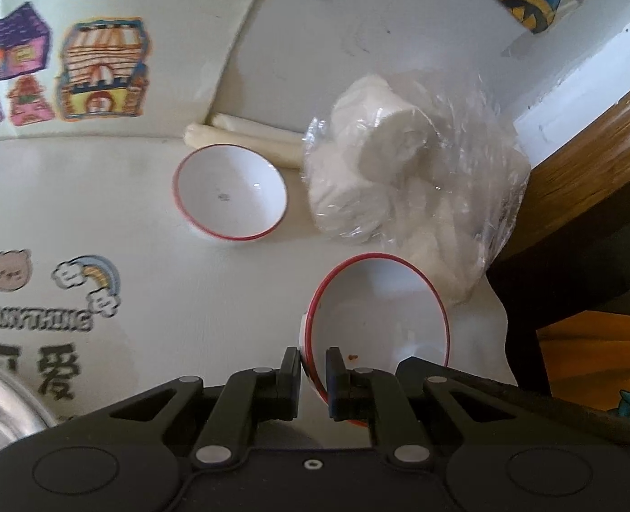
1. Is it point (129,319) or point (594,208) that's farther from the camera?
point (594,208)
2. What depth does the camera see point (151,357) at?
20.4 centimeters
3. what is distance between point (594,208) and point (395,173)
25.1 centimeters
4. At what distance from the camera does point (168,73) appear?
22.7 centimeters
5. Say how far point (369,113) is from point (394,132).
2.1 centimeters
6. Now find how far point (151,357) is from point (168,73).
21.9 centimeters
